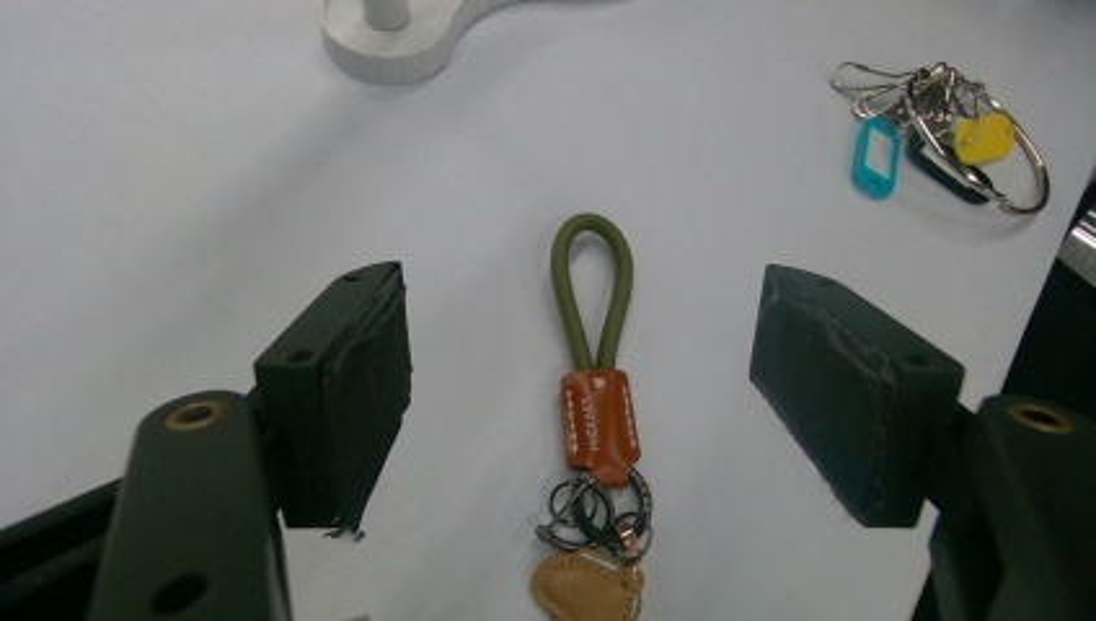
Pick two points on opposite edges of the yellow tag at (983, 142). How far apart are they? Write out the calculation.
True size ~ 2.2 cm
Opposite edges: (983, 117), (983, 161)
Size in pixels = 161 - 117 = 44 px
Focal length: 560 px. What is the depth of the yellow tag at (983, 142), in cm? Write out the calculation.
Distance from the camera = focal length * true size / size in pixels = 560 * 2.2 / 44 = 28.0 cm
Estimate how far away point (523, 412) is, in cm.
20.3
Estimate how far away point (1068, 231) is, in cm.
27.2
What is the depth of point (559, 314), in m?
0.220
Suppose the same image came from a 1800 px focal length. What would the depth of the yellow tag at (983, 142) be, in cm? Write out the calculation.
Distance from the camera = focal length * true size / size in pixels = 1800 * 2.2 / 44 = 90.0 cm
